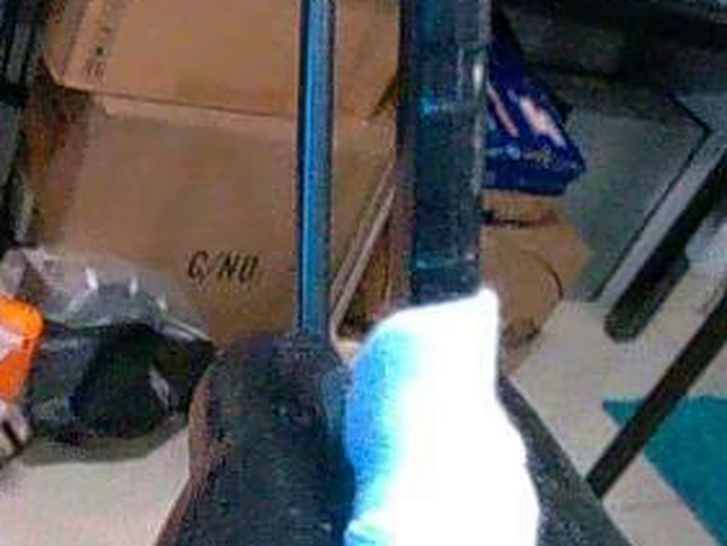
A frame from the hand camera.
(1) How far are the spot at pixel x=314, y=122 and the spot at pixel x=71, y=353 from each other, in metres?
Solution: Close to 1.17 metres.
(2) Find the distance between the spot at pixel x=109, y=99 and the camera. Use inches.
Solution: The spot at pixel x=109, y=99 sits about 49 inches away.
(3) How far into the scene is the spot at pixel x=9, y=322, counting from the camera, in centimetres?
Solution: Roughly 99 centimetres from the viewpoint.
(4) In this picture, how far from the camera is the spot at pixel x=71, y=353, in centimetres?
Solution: I'd say 123 centimetres.
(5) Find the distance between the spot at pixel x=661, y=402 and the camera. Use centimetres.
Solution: Depth: 87 centimetres.
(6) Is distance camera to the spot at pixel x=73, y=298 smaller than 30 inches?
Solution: no
